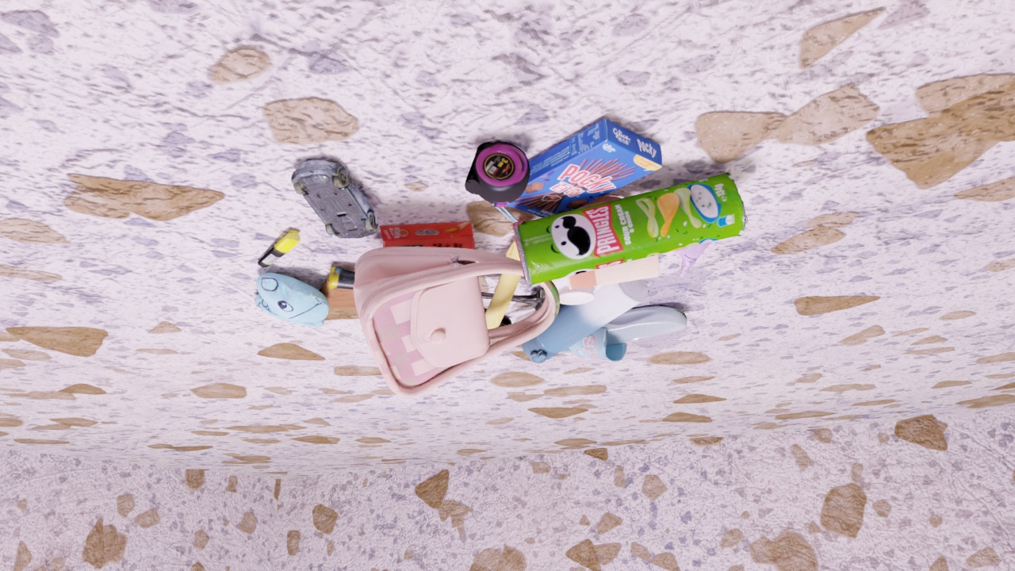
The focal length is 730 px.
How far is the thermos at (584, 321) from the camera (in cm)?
105.6
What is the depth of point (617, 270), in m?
0.803
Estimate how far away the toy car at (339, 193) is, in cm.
76.1
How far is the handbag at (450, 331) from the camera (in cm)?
86.8
